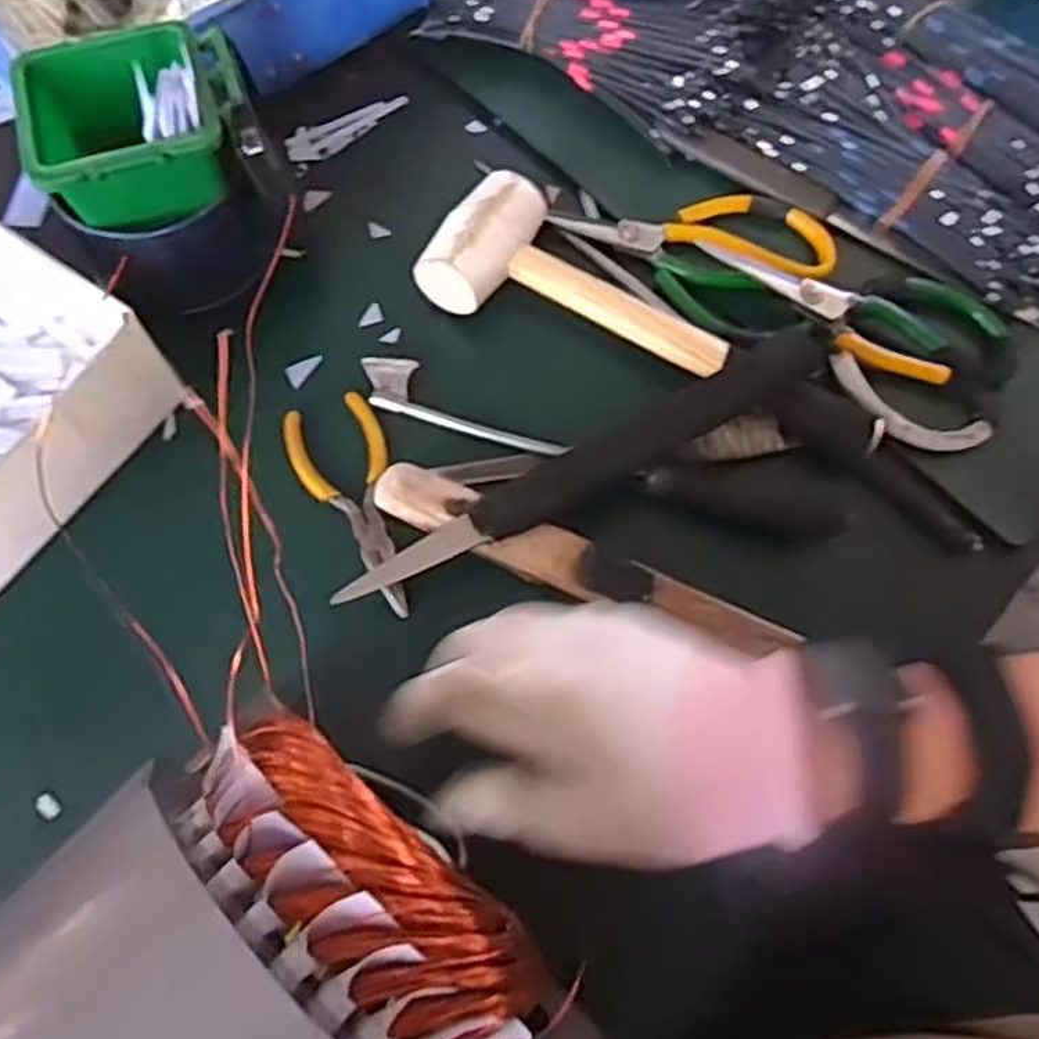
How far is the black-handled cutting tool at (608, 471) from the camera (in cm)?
44.8
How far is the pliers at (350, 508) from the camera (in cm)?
45.3
